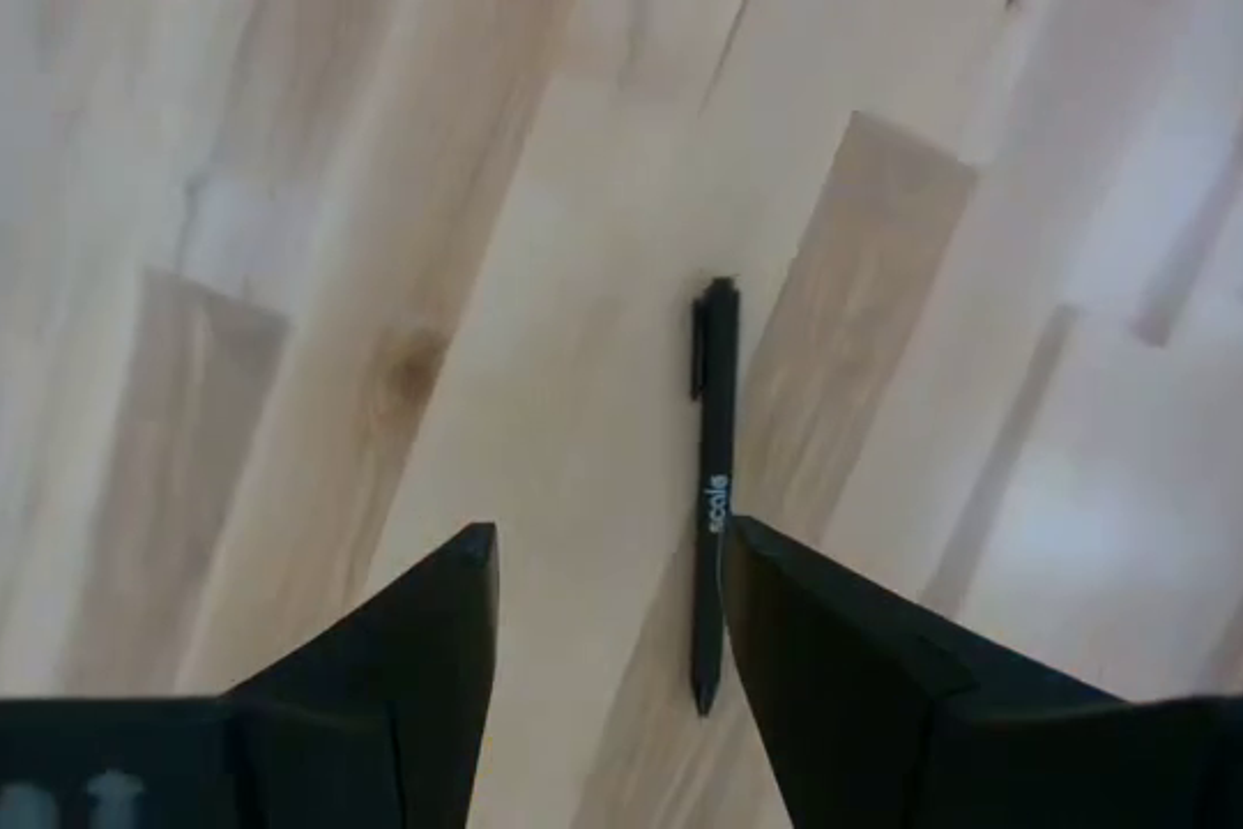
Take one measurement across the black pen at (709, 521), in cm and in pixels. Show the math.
Actual span ≈ 14.2 cm
Opposite edges: (703, 715), (717, 280)
Span in the image = √((717 - 703)² + (715 - 280)²) = 435 px
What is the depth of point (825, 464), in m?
0.241
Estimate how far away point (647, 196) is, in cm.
21.8
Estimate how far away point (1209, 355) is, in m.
0.254
